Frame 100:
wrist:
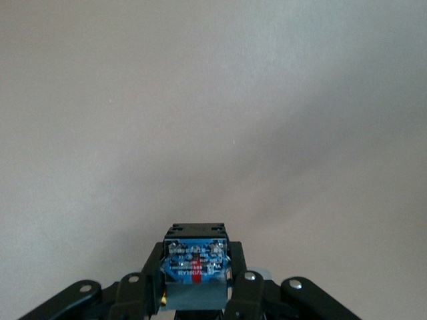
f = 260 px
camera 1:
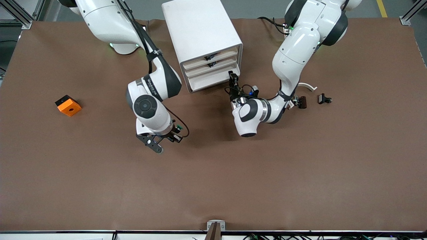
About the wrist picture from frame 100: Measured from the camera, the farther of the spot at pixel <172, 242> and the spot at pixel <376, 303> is the spot at pixel <376, 303>.
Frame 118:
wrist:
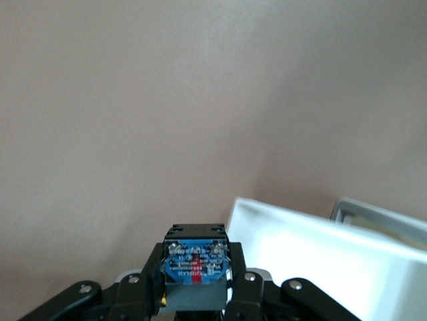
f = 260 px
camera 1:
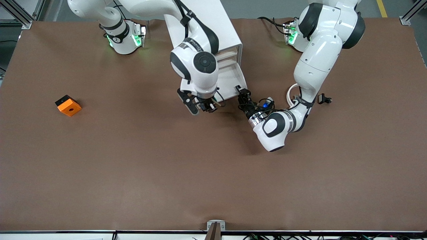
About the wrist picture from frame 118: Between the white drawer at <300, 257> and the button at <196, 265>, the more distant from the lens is the white drawer.
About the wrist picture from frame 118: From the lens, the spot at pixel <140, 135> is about twenty-nine centimetres away.
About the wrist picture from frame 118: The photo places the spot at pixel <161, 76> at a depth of twenty-nine centimetres.
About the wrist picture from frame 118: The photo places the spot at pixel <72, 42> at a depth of twenty-eight centimetres.
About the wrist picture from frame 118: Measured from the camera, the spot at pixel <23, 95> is twenty-eight centimetres away.
